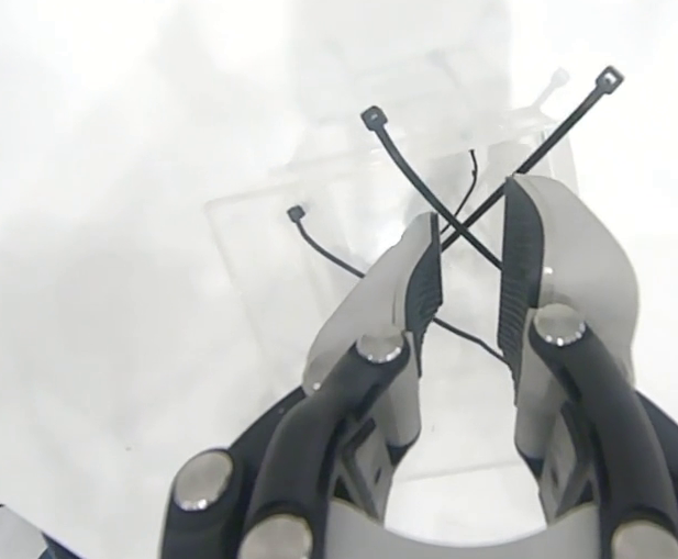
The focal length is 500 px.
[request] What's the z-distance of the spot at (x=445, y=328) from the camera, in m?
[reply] 0.172
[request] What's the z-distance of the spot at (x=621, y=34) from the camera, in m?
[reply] 0.119
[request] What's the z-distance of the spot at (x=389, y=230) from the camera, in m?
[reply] 0.164
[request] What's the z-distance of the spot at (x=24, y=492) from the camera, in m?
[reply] 0.261
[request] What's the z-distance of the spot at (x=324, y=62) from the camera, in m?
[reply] 0.150
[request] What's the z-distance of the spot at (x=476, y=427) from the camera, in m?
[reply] 0.184
